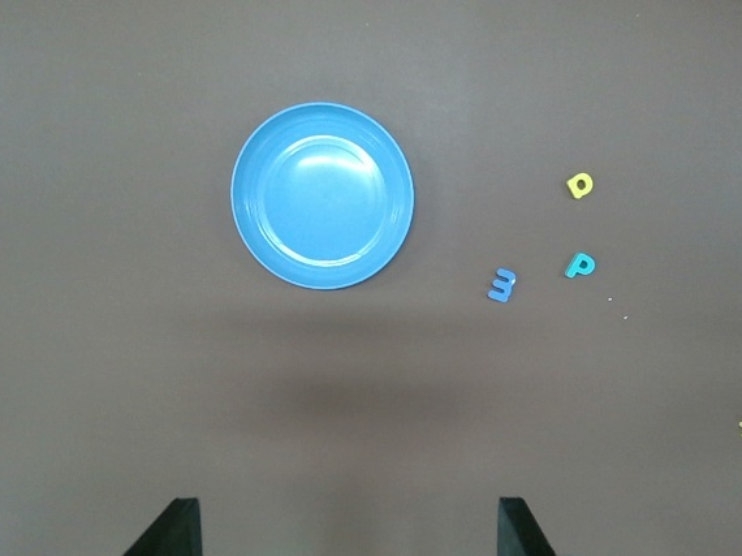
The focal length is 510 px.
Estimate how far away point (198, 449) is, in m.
0.64
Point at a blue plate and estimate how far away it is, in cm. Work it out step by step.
Pixel: (322, 182)
Endpoints: (322, 103), (322, 288)
Size in pixels = 288 − 103 = 185 px
Physical size ≈ 19.8 cm
Distance = focal length × physical size ÷ size in pixels = 510 × 19.8 ÷ 185 = 54.6 cm
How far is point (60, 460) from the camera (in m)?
0.64
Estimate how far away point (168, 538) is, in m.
0.13
